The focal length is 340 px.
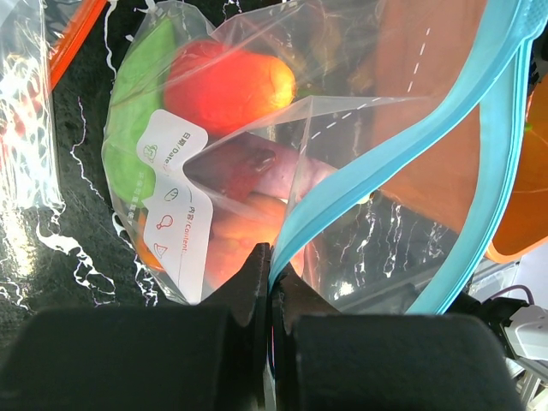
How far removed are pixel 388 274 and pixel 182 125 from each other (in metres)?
0.412

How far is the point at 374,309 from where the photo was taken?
52.9 cm

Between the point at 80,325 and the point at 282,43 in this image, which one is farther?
the point at 282,43

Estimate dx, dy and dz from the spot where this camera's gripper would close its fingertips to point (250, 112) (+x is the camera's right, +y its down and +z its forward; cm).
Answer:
(-1.5, -8.5, 7.8)

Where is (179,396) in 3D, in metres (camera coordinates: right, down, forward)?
(-0.009, 0.017, 0.029)

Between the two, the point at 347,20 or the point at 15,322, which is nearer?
the point at 15,322

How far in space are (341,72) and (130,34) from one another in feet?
0.628

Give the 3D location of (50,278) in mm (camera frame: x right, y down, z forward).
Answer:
(-188, 58, 275)

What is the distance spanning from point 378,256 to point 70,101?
42.2 centimetres

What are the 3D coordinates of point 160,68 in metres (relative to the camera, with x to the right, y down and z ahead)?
(-0.083, -0.102, 0.241)

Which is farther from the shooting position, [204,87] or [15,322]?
[15,322]

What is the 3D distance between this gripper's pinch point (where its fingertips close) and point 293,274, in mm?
43

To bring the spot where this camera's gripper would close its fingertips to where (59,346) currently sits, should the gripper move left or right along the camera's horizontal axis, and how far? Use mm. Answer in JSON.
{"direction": "left", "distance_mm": 19}

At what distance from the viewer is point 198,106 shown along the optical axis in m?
0.225

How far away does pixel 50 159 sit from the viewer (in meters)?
0.248

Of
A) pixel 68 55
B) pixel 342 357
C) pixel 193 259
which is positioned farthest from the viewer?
pixel 68 55

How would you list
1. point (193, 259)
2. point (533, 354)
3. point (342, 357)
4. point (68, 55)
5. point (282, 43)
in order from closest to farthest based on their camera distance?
point (342, 357) → point (193, 259) → point (68, 55) → point (282, 43) → point (533, 354)

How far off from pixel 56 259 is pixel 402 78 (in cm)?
35.7

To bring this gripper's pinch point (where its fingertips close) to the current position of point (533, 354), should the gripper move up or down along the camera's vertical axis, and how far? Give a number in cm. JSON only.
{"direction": "down", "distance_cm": 18.0}

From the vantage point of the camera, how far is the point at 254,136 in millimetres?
244

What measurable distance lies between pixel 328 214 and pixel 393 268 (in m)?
0.455

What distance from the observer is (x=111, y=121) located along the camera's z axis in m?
0.251

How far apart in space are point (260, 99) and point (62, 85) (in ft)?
0.470

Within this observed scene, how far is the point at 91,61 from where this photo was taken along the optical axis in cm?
24.0

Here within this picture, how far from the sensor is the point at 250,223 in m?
0.229

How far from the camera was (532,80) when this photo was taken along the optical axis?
33.6cm

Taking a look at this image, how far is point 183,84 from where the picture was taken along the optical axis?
23.0 centimetres
